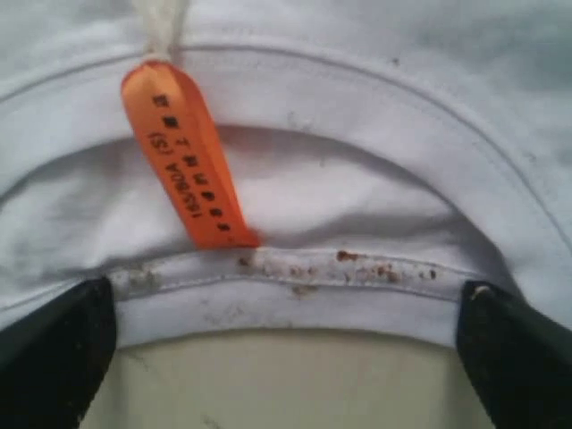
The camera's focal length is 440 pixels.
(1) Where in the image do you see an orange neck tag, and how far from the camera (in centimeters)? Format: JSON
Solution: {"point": [189, 171], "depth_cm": 9.3}
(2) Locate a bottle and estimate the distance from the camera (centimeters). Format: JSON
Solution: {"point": null, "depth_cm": null}
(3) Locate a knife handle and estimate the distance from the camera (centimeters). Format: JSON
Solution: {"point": null, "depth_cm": null}
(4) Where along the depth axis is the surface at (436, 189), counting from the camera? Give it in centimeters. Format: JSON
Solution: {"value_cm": 10.9}
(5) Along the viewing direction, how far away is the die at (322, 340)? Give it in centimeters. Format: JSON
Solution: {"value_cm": null}
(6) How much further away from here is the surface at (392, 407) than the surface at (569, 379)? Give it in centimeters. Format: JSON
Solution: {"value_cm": 5.5}
